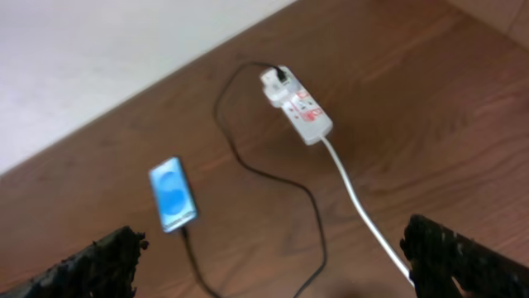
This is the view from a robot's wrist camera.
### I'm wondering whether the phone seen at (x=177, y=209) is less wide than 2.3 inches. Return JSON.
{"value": false}

